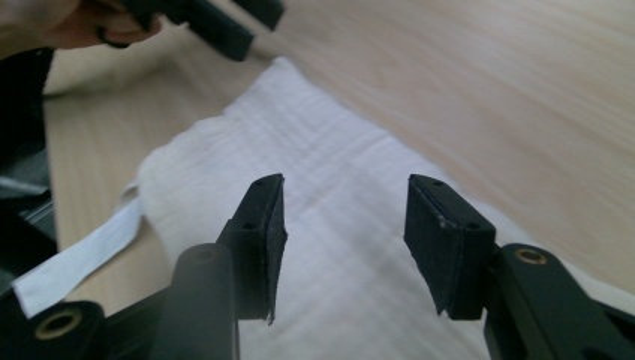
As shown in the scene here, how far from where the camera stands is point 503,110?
0.191m

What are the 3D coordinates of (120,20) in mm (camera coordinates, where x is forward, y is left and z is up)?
(239, 146, 118)

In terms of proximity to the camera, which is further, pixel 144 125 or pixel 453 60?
pixel 144 125

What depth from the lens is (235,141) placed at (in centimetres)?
22.9

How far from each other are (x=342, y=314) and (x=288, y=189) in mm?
78

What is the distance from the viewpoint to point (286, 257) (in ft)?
0.565

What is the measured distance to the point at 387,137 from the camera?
0.657ft

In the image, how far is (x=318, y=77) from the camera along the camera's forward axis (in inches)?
9.66

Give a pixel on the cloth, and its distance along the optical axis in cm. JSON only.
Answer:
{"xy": [337, 218], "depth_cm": 17.8}

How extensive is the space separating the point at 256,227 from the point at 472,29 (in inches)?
9.36

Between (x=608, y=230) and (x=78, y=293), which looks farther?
(x=78, y=293)

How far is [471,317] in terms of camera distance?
74mm

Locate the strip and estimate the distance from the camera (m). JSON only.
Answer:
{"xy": [74, 263], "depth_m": 0.203}

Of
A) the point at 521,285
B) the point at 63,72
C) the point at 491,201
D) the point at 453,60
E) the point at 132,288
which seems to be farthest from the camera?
the point at 63,72

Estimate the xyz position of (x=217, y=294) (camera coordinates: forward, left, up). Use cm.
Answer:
(5.7, 1.7, -2.0)

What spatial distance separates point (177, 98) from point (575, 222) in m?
0.283

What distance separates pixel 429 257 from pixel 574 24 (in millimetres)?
228

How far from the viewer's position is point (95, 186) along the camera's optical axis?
24.0 cm

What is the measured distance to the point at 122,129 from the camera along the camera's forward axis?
0.269 meters
